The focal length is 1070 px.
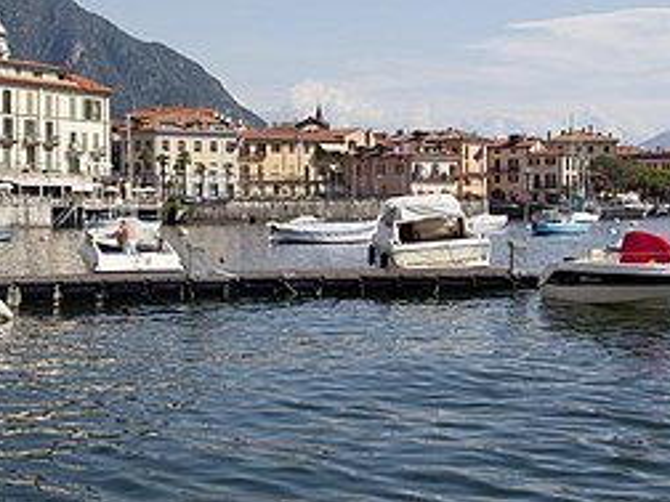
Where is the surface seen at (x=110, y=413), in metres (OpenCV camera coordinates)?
(-4.03, 2.91, 19.08)

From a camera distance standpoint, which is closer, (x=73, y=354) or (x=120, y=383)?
(x=120, y=383)

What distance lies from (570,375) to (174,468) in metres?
11.5

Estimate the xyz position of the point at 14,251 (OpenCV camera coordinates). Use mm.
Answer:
(-20076, 15, 66042)

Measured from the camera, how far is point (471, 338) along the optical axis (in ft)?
97.8

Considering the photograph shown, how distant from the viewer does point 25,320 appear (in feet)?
109

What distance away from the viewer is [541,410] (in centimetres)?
1986

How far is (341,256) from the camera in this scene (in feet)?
233

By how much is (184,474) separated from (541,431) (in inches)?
249

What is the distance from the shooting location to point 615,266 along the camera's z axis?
37.0 m

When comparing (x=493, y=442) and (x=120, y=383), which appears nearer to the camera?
(x=493, y=442)

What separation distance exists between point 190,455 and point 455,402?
251 inches

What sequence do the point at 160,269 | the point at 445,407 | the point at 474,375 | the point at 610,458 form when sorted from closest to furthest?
the point at 610,458 → the point at 445,407 → the point at 474,375 → the point at 160,269

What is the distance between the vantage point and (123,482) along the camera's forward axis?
47.0 feet

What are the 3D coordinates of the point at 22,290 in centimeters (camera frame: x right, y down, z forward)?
(-1089, 140, 3679)

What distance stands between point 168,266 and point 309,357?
1945cm

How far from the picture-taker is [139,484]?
46.6 feet

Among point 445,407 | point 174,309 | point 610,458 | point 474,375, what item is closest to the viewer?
point 610,458

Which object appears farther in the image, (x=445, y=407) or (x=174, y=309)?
(x=174, y=309)

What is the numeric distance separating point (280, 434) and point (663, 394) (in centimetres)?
856

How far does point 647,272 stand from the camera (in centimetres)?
3631

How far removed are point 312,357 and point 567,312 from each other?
512 inches

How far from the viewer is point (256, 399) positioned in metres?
20.6
